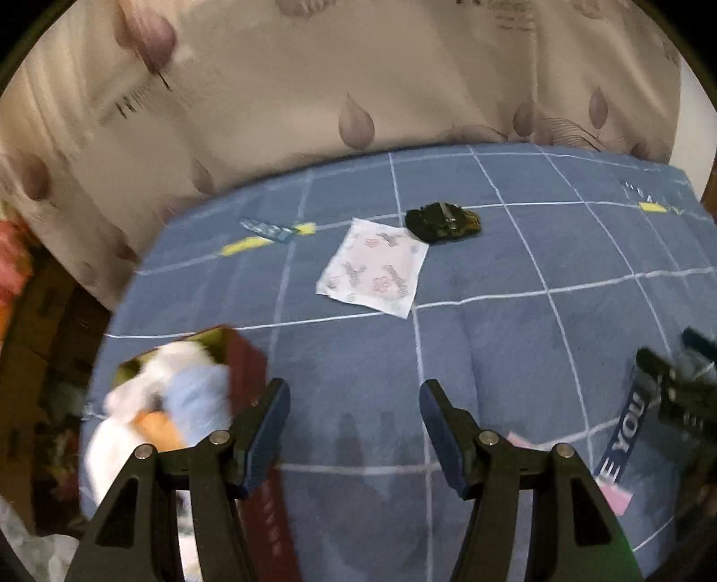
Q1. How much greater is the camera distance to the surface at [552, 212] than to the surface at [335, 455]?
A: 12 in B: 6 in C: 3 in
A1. C

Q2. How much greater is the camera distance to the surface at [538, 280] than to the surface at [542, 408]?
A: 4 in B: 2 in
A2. B

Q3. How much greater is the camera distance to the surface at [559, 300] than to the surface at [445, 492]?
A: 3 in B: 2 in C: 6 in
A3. B

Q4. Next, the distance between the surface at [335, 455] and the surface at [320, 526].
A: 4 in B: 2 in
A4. B

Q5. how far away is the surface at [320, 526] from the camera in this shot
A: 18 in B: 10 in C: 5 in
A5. C

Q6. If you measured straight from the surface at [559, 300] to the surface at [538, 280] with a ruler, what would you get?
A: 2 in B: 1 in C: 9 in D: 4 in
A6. B

